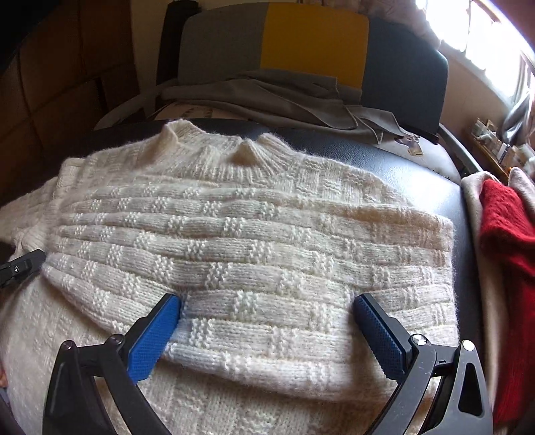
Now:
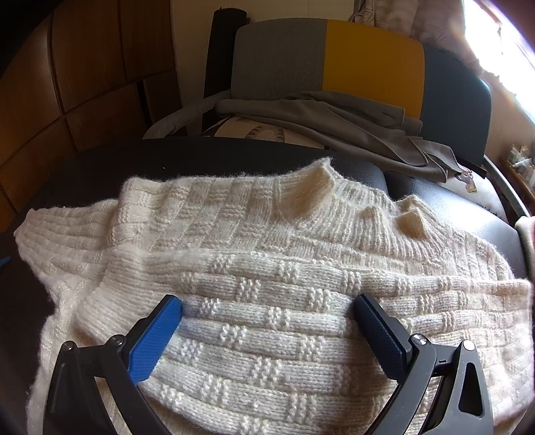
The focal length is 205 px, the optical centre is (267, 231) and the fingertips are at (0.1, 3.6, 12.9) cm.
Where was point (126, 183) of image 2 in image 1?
[64, 163]
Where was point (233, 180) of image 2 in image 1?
[122, 147]
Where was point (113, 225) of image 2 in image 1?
[54, 190]
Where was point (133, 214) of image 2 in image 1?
[65, 181]
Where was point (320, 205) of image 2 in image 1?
[164, 153]
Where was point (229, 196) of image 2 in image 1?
[117, 158]
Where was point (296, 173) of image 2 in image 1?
[158, 134]
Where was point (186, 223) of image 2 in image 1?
[90, 180]
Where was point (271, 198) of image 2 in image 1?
[136, 154]
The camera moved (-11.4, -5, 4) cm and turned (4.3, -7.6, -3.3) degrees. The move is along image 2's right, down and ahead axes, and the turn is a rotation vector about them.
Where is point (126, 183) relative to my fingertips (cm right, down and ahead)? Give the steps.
Same point in image 1: (64, 163)
Lens distortion: too large to triangulate
Estimated depth ≈ 16.0 cm
Right of the camera ≈ -13.7 cm
Down from the camera ≈ -4.6 cm
Offset = (right, down, depth) − fingertips = (-13.7, -4.6, 16.0) − (0.1, 3.6, 12.9) = (-13.8, -8.2, 3.1) cm
Is that point where the fingertips would close? no
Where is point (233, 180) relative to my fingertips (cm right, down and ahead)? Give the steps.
Same point in image 1: (122, 147)
Lens distortion: too large to triangulate
Estimated depth ≈ 17.4 cm
Right of the camera ≈ -3.0 cm
Down from the camera ≈ -4.5 cm
Offset = (right, down, depth) − fingertips = (-3.0, -4.5, 17.4) − (0.1, 3.6, 12.9) = (-3.1, -8.1, 4.5) cm
Is that point where the fingertips would close? no
